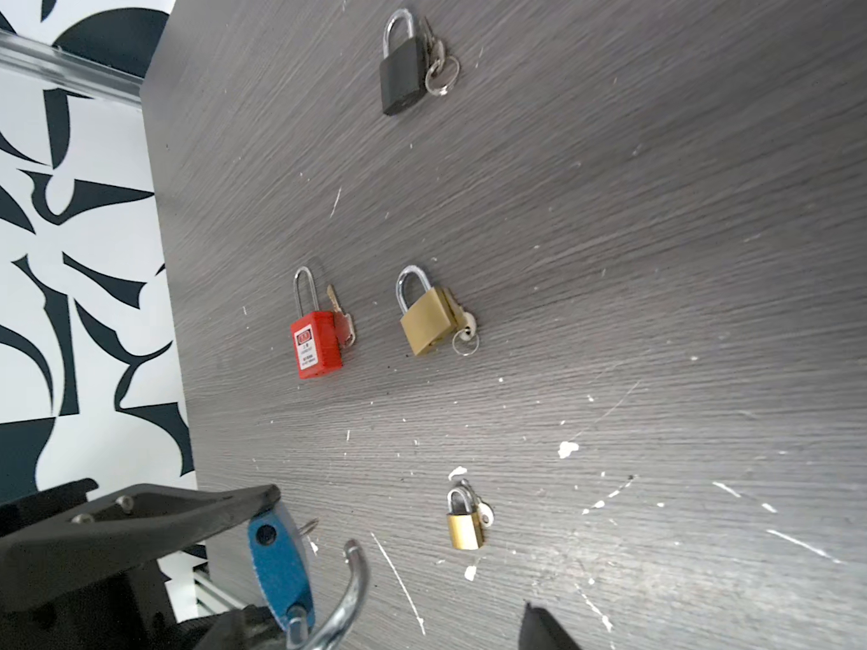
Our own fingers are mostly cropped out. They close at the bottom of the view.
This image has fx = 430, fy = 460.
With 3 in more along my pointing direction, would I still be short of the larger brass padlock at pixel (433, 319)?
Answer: yes
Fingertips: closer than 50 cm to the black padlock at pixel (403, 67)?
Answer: yes
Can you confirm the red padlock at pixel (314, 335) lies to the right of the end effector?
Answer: no
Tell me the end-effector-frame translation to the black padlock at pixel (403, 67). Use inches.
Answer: right 0.5 in, up 5.2 in and forward 9.9 in
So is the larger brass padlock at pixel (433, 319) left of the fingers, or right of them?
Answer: right
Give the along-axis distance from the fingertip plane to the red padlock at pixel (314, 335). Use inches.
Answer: 10.4 in
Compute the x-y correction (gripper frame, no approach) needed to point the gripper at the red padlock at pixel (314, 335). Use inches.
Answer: left 2.2 in and down 1.3 in
